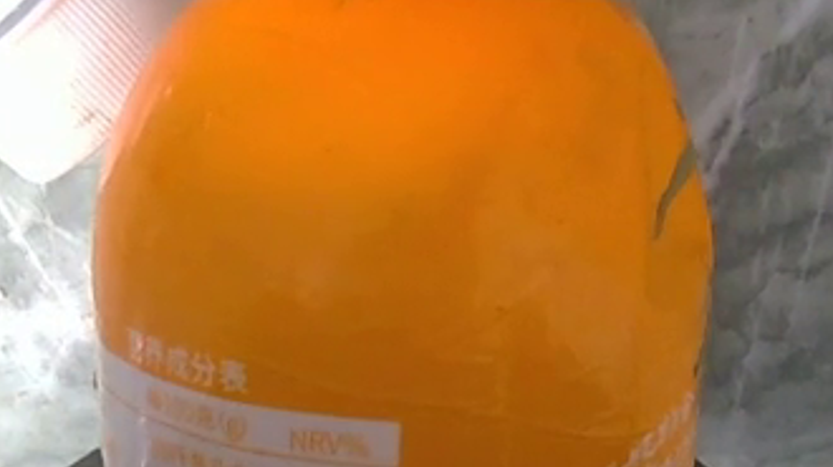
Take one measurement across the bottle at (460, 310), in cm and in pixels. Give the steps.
Real size ≈ 5.9 cm
Edge pixels: (97, 310), (705, 310)
Apparent size = 705 − 97 = 608 px
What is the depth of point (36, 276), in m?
0.150
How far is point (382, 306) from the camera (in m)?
0.078
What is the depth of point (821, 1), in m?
0.117
